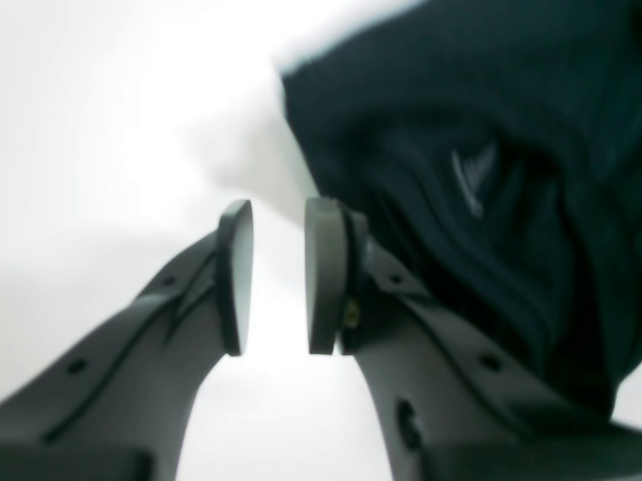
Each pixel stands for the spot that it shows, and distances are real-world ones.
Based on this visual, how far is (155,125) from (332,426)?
20.6cm

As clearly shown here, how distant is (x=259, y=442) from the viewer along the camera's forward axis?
0.20 m

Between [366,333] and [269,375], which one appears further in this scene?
[269,375]

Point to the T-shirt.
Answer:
(489, 167)

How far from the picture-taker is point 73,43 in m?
0.21

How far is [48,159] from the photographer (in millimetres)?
213

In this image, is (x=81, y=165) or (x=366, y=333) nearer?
(x=366, y=333)

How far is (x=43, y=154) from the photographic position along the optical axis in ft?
0.70

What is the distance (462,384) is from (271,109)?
0.19 m

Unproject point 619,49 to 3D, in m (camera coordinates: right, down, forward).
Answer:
(0.163, -0.105, 0.212)

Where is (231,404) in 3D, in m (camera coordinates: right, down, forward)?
(-0.052, 0.096, 0.207)

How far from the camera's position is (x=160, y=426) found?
7.0cm

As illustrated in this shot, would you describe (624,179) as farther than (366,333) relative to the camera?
Yes

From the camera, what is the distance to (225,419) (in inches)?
8.12

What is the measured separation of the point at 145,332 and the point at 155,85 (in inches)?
7.85

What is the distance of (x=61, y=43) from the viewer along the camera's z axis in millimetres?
214

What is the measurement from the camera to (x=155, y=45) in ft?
0.71

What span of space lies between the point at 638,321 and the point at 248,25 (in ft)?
0.88
